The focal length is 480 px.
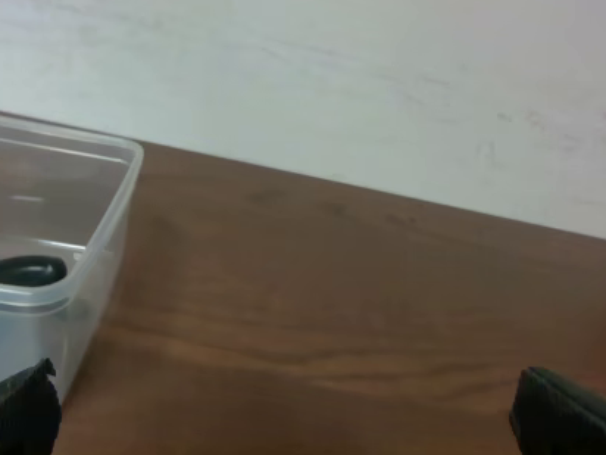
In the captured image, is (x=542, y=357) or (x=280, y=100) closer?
(x=542, y=357)

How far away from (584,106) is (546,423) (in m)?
0.615

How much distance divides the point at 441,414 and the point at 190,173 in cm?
37.9

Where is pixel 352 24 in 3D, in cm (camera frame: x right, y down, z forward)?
(5.4, -22.5, 53.4)

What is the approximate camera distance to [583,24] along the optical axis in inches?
21.43

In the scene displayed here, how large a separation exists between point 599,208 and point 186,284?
57.5 cm

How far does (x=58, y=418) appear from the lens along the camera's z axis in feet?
0.313

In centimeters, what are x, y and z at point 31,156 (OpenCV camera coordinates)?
(-20.2, -5.3, 34.6)

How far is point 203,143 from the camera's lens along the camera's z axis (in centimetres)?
59.9

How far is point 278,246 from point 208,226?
7.3 centimetres

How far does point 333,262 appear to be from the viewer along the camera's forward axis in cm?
46.9

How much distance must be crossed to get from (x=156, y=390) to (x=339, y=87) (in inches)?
16.03

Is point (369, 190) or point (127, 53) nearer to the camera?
point (127, 53)

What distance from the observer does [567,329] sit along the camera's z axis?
0.464 metres

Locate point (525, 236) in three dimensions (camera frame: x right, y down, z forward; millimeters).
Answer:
(289, 12, 633)

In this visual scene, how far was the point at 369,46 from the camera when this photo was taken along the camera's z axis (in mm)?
546

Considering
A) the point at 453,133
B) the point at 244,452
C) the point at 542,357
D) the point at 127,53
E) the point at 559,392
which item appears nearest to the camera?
the point at 559,392

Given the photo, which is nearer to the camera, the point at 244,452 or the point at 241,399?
the point at 244,452

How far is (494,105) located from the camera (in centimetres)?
58.6

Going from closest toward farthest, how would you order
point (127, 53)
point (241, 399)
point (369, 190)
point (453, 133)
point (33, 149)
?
point (241, 399) → point (33, 149) → point (127, 53) → point (453, 133) → point (369, 190)

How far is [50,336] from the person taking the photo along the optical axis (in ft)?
0.743

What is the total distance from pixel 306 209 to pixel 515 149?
28.4 cm

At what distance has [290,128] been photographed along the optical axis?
23.32 inches
